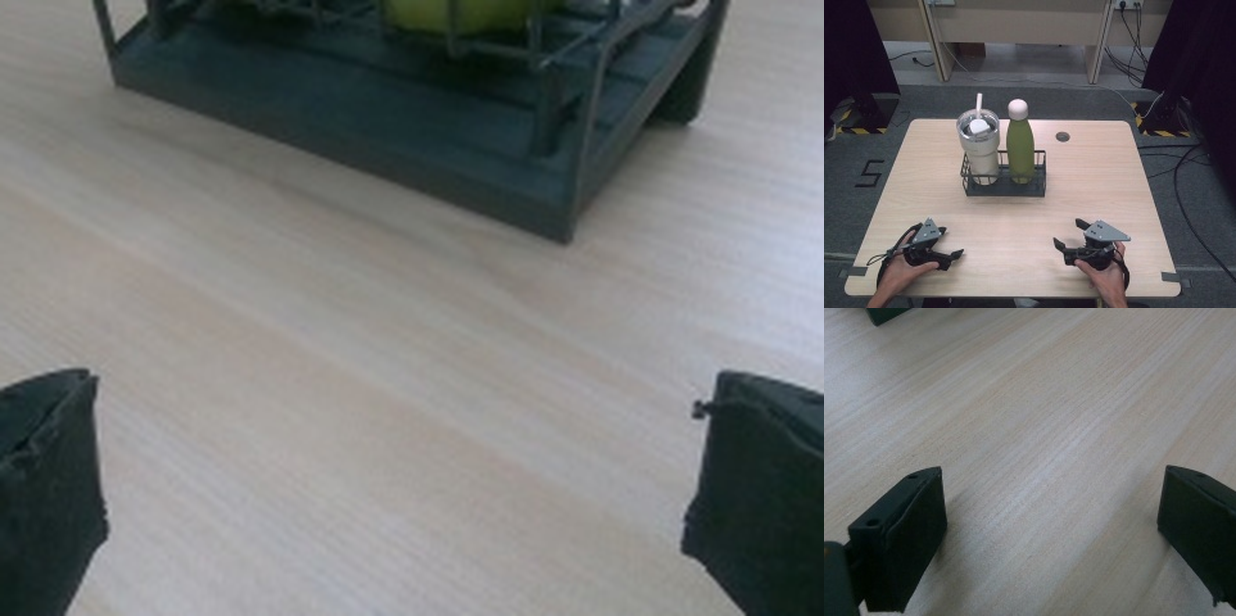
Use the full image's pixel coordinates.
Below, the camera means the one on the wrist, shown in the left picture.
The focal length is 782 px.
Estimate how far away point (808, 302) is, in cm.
20.8
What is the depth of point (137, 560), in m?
0.17
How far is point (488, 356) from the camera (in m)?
0.20
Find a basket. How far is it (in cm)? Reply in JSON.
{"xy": [409, 94], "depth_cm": 27.3}
